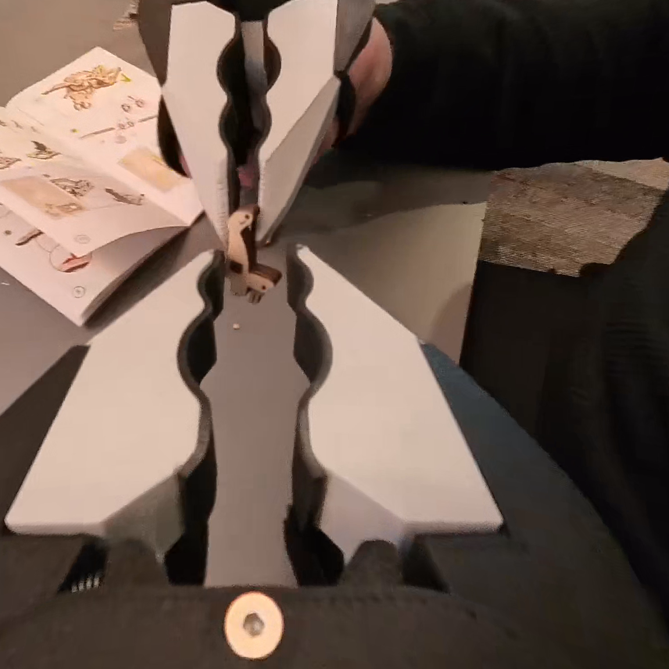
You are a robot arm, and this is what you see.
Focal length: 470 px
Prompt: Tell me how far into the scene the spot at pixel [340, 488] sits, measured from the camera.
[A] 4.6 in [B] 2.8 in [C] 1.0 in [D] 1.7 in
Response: [B]

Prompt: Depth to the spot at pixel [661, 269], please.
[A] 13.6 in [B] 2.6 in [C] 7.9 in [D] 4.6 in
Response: [C]

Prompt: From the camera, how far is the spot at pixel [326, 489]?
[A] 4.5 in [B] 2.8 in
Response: [B]

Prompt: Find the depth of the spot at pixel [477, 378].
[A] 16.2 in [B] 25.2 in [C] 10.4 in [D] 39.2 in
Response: [C]

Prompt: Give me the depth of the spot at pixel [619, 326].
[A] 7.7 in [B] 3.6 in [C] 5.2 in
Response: [A]

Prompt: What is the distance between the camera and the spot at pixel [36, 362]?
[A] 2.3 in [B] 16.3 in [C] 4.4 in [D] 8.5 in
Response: [D]

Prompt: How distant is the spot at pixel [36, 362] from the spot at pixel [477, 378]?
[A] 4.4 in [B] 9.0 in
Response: [B]

